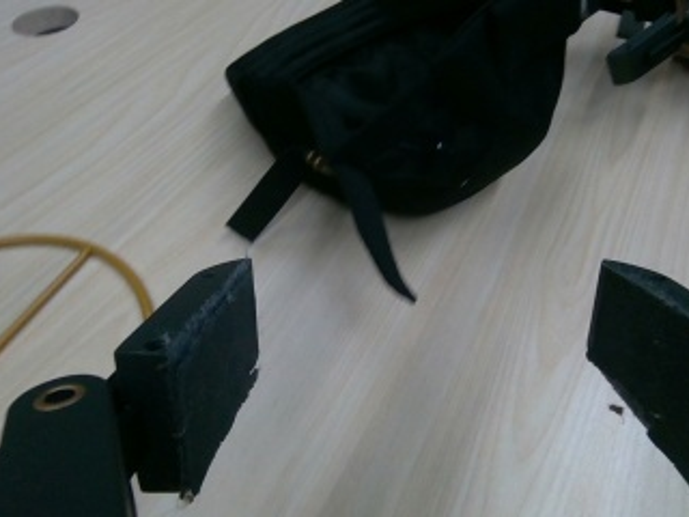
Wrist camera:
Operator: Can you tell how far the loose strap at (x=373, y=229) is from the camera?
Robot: The loose strap at (x=373, y=229) is at a depth of 19.0 cm.
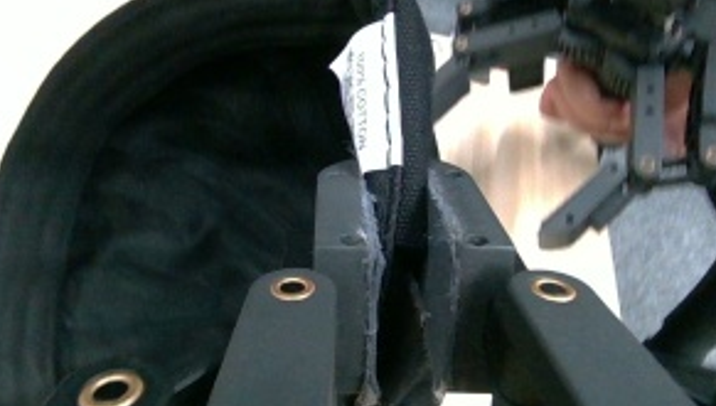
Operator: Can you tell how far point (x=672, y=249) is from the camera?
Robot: Point (x=672, y=249) is at a depth of 119.4 cm.
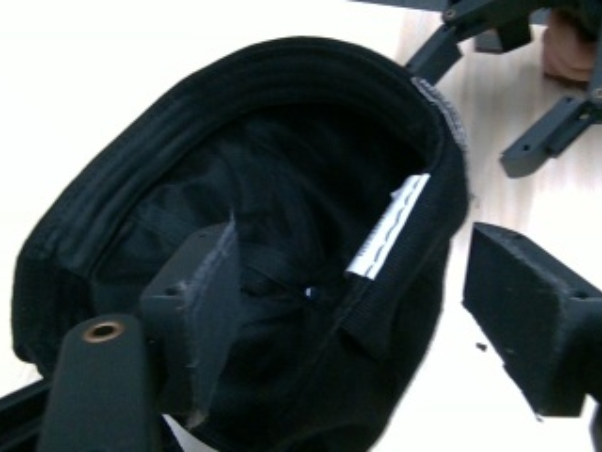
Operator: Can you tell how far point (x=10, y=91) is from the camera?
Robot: Point (x=10, y=91) is at a depth of 30.5 cm.
